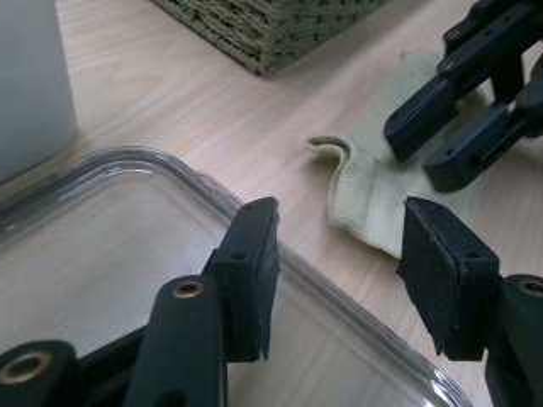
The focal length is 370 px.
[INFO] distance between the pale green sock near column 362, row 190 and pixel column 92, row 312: 119 mm
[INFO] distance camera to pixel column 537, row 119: 137 mm
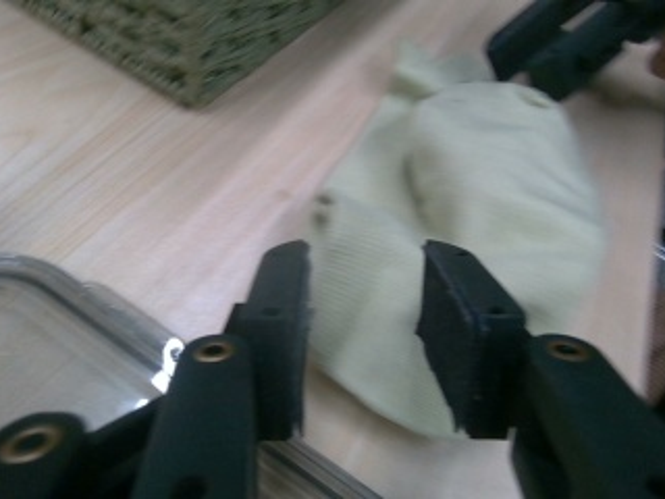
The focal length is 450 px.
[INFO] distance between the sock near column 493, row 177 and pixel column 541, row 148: 27 mm
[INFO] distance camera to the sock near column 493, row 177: 163 mm
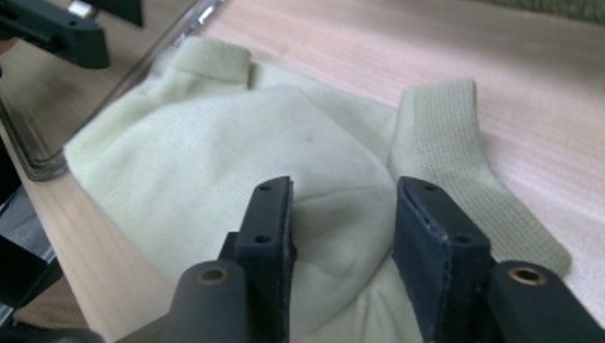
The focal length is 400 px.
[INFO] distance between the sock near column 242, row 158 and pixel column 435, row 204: 65 mm
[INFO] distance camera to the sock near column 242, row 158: 127 mm
